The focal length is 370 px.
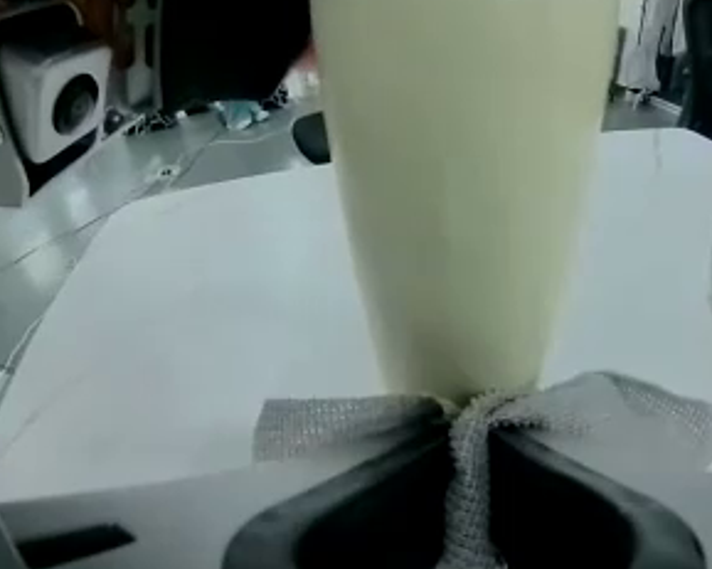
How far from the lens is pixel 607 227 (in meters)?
0.23

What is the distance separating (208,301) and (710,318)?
0.31m

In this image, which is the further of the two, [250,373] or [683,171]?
[683,171]

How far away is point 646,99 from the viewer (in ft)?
8.48

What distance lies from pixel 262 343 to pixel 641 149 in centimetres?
41.7

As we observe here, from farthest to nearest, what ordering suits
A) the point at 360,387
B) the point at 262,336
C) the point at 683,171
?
the point at 683,171
the point at 262,336
the point at 360,387

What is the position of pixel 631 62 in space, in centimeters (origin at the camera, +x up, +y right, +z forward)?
(212.5, 248.8, 246.2)

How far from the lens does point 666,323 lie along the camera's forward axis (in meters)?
0.16

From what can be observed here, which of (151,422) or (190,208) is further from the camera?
(190,208)

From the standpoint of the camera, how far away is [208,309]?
0.23 m

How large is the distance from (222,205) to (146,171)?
290.0 cm

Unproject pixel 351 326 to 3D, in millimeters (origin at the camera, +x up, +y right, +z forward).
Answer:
(-23, -3, 206)

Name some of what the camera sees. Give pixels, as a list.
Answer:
- mesh cloth (631,417)

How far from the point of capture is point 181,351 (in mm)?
213

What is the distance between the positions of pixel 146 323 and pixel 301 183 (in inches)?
6.82

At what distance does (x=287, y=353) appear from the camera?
0.20 metres

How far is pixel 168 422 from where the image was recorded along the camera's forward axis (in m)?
0.18

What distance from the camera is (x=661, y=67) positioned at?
226.8cm
